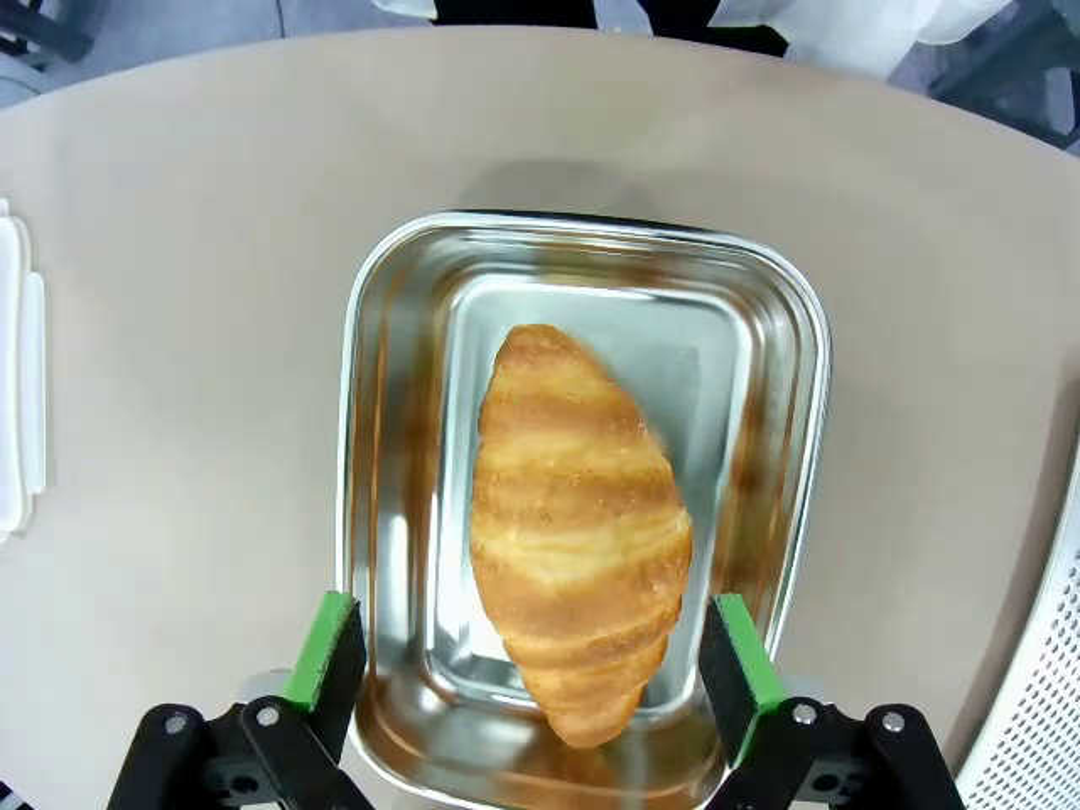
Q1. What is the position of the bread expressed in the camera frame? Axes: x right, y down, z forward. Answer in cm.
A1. 1.0, 3.2, 16.6

